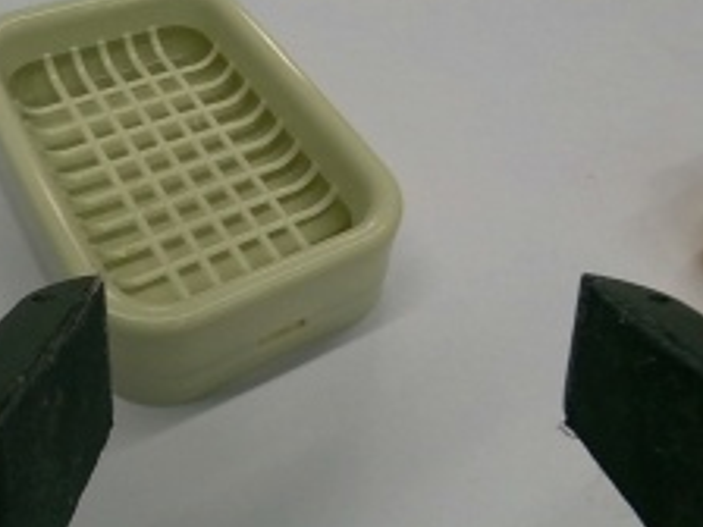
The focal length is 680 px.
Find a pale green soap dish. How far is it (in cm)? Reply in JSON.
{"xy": [199, 186], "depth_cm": 18.8}
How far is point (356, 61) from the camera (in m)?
0.26
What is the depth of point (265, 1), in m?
0.27
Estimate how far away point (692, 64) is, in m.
0.27
